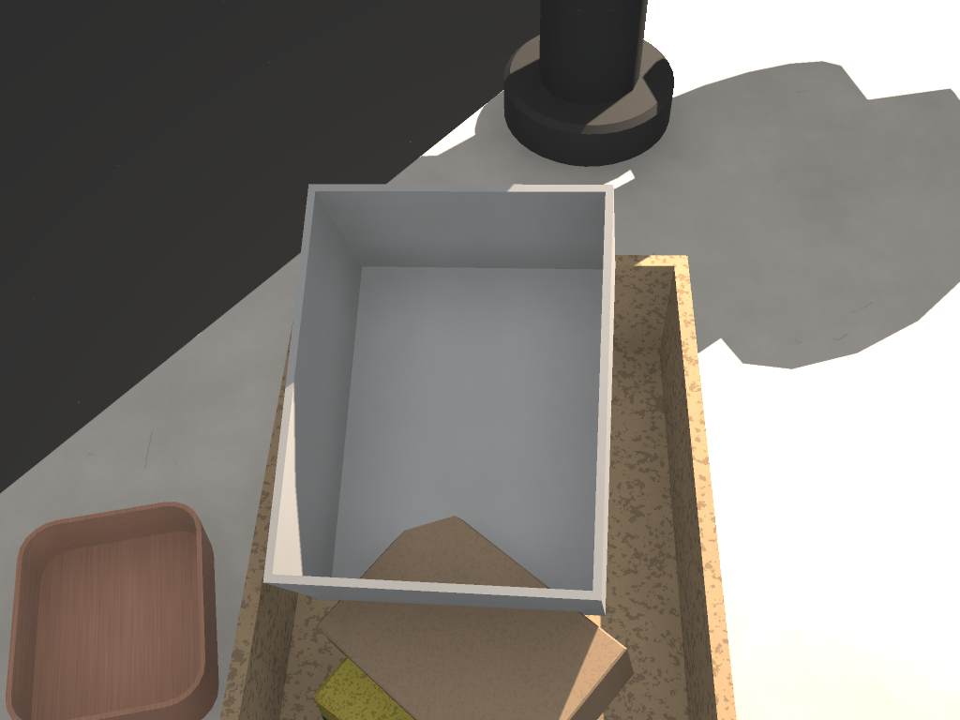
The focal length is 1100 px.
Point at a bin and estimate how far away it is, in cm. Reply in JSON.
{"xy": [449, 388], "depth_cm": 50.7}
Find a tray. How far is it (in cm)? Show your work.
Pixel: (114, 619)
Endpoints: (13, 610), (215, 610)
Apparent span = 215 - 13 = 202 px
Real span ≈ 9.2 cm
Distance from the camera = focal length * real span / apparent span = 1100 * 9.2 / 202 = 50.1 cm
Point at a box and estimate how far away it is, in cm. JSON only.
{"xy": [475, 641], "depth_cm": 45.7}
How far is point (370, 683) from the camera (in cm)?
48.1
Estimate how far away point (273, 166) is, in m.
2.022
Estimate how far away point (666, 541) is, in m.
0.550
